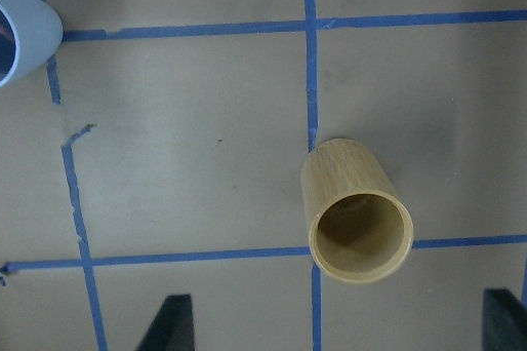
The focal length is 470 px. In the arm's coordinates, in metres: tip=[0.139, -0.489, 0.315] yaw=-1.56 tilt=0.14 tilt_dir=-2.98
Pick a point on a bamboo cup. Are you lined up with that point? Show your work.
Bamboo cup: at (360, 226)
Going straight down, the gripper lands at: (305, 116)
Gap right in the image: about 0.049 m
Gap up in the image: about -0.097 m
Image right, in the arm's axes = (cos(yaw), sin(yaw)) = (cos(-1.56), sin(-1.56)) = (0.011, -1.000)
Image up, in the arm's axes = (-sin(yaw), cos(yaw)) = (1.000, 0.011)
Move = gap right * image right + gap up * image up = 0.049 * (0.011, -1.000) + (-0.097) * (1.000, 0.011) = (-0.096, -0.050) m
Target = tip + move = (0.139, -0.489) + (-0.096, -0.050) = (0.043, -0.539) m
Length of the move = sqrt((-0.096)^2 + (-0.050)^2) = 0.108 m
Lined up (within 0.02 m)? 0.108 >= 0.02, so no
